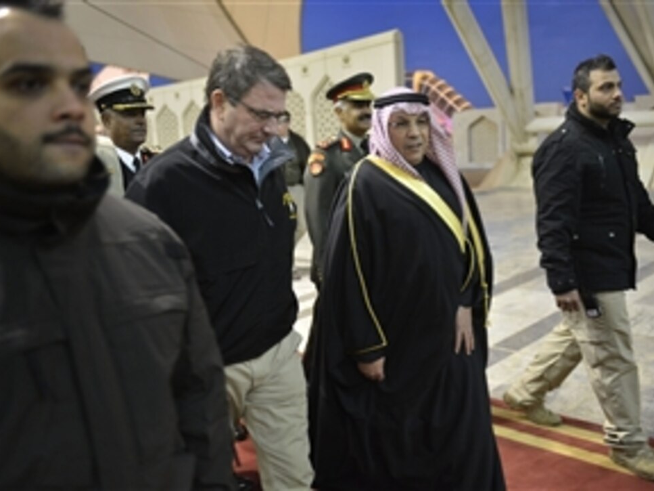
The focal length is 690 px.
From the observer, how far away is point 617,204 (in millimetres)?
2745

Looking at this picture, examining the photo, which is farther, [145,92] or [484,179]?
[484,179]

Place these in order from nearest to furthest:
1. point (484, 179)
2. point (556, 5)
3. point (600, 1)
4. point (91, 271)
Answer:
point (91, 271) < point (600, 1) < point (484, 179) < point (556, 5)

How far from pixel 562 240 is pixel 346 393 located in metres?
1.03

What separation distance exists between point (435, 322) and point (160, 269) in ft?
4.67

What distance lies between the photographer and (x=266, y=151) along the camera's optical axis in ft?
7.22

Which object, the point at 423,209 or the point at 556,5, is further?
the point at 556,5

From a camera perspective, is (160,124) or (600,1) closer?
(600,1)

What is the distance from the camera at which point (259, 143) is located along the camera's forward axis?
2.05 metres

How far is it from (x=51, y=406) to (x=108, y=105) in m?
2.19

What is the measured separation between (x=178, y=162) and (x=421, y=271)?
90cm

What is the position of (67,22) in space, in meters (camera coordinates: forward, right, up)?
(1.07, -0.40, 0.34)

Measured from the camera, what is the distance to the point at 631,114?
43.1ft

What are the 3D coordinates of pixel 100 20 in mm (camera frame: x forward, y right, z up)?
(17064, -5539, 5492)

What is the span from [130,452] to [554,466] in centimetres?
220

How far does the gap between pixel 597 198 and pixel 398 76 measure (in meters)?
5.98

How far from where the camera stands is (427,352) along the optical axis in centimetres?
243

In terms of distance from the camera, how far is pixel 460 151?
785 inches

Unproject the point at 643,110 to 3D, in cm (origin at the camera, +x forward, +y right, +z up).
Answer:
(1409, 651, 278)

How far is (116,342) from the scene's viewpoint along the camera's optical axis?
3.48 ft

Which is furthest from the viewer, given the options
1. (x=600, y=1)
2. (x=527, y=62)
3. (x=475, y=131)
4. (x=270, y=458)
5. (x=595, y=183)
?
(x=475, y=131)

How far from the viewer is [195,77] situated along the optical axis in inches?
805

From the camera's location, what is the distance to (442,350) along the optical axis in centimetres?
243
